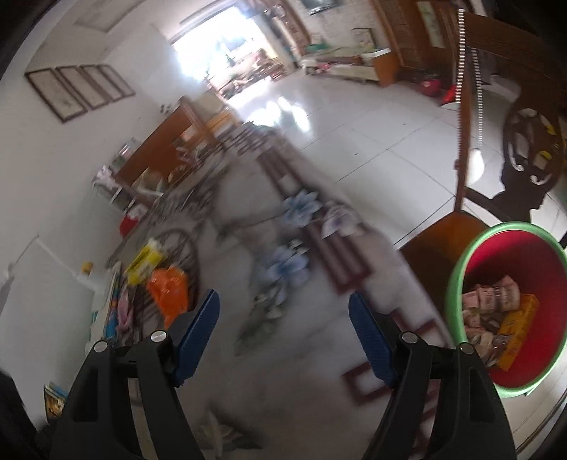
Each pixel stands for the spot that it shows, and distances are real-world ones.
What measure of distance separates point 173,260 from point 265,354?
30.1 cm

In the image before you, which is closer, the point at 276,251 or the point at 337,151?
the point at 276,251

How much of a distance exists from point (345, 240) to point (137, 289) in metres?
0.51

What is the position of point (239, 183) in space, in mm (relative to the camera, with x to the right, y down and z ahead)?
(-91, -112, 430)

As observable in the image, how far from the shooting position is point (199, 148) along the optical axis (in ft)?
2.26

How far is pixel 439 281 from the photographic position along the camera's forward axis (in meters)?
0.41

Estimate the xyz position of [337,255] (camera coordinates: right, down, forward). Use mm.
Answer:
(60, 18, 236)

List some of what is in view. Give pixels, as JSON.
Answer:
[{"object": "part-filled red bin", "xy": [510, 308]}]

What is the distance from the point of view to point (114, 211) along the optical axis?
997 mm

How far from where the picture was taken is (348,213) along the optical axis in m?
0.26

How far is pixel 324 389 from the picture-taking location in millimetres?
165

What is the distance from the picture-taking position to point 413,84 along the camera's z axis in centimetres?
156.4

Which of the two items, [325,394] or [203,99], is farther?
[203,99]

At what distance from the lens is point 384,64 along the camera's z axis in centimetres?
155.8

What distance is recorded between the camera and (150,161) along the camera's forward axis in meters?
0.65

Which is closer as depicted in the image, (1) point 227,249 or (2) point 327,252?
(2) point 327,252

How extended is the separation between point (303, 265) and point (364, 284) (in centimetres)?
7.7

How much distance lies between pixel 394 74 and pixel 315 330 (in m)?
2.66
